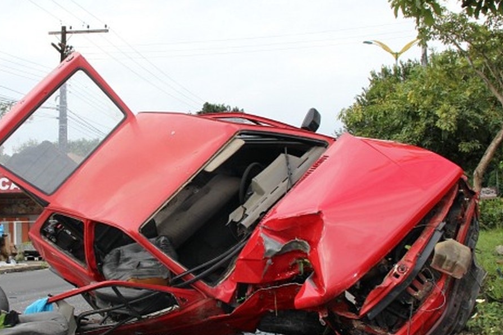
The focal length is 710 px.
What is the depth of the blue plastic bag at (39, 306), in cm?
582.4
